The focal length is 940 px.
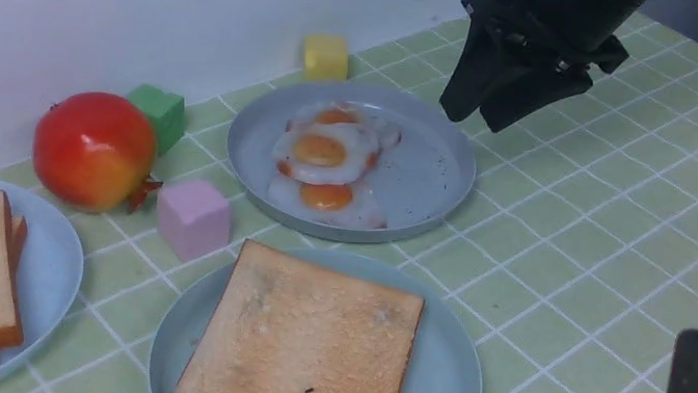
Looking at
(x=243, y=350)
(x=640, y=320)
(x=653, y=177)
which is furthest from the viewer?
(x=653, y=177)

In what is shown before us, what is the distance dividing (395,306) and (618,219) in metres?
0.268

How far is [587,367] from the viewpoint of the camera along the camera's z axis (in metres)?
0.608

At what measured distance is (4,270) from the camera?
1.825ft

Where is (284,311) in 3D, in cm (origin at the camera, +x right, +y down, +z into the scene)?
(-3.8, 6.7, 55.0)

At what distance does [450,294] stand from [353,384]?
0.149m

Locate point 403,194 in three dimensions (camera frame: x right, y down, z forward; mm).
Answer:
(42, -1, 726)

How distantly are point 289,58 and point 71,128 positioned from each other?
257 mm

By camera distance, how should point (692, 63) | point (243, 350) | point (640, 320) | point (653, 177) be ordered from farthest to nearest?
point (692, 63), point (653, 177), point (640, 320), point (243, 350)

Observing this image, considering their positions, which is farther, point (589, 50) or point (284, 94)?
point (284, 94)

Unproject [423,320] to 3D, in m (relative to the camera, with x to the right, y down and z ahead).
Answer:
(0.049, 0.082, 0.619)

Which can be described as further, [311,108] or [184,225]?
[311,108]

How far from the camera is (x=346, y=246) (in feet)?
2.207

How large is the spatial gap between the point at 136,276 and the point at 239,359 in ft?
0.437

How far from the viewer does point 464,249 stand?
0.692 meters

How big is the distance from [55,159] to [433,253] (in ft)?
0.883

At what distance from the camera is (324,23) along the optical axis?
2.690 feet

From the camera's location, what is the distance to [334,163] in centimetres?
71.5

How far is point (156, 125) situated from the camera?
2.278 ft

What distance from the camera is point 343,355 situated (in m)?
0.533

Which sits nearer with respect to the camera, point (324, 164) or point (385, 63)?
point (324, 164)

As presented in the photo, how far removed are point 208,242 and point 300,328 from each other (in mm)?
118

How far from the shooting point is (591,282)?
679mm
